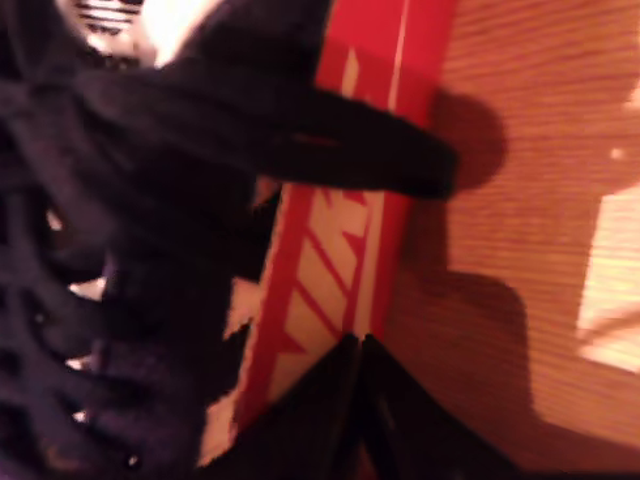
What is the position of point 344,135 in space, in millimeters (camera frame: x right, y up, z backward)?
(4, 19, -108)

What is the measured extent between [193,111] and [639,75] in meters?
0.103

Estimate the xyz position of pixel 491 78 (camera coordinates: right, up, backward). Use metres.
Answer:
(0.047, 0.045, -0.161)

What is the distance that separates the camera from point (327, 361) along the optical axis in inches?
4.51

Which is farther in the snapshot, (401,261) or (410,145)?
(401,261)

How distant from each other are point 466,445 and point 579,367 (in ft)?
0.202

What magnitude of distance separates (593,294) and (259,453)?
88mm

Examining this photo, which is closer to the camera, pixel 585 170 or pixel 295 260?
pixel 295 260

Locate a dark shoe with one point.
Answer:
[96,239]

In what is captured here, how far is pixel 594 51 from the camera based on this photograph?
14.3 centimetres

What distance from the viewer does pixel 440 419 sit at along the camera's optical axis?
0.300 feet

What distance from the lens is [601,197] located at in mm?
136

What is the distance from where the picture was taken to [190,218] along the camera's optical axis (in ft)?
0.357

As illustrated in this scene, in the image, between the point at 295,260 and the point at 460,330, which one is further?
the point at 460,330

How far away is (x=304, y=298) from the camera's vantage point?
115 mm

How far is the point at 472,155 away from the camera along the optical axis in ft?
0.526

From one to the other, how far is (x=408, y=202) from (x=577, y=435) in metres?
0.072

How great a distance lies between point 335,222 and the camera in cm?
12.1
